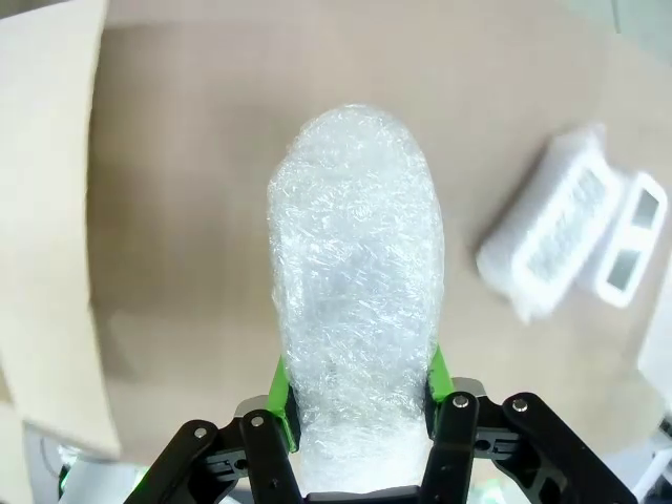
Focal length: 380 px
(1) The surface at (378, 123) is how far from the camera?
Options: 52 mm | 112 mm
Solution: 112 mm
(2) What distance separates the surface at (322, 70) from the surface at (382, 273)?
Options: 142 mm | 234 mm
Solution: 234 mm
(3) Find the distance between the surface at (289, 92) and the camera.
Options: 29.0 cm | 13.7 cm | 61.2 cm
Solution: 29.0 cm
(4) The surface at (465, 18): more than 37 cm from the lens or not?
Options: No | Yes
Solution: No
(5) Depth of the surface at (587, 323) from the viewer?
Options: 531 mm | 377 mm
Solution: 377 mm
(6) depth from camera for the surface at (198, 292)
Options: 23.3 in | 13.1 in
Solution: 13.1 in
